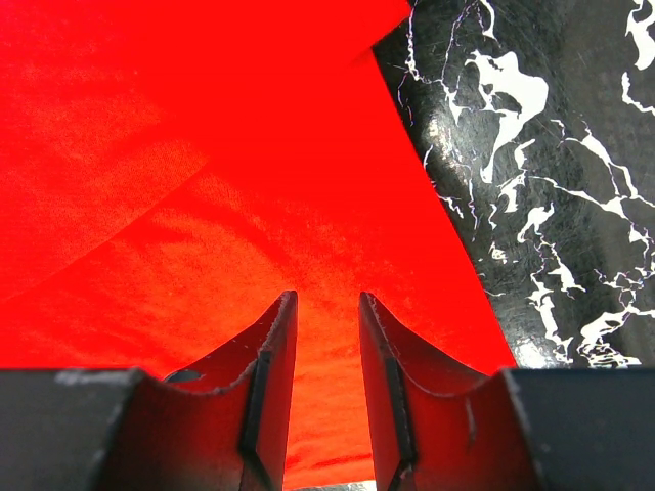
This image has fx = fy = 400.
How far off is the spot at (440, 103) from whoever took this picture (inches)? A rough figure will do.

The camera is 7 in from the spot at (440, 103).

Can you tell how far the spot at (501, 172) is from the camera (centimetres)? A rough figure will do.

19 cm or so.

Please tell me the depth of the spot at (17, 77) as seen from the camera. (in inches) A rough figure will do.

It's about 8 in away.

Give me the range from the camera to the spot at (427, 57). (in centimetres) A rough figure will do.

Its depth is about 17 cm.

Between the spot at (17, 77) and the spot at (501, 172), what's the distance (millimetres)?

Somewhere around 244 mm.

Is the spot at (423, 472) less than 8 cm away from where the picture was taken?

Yes

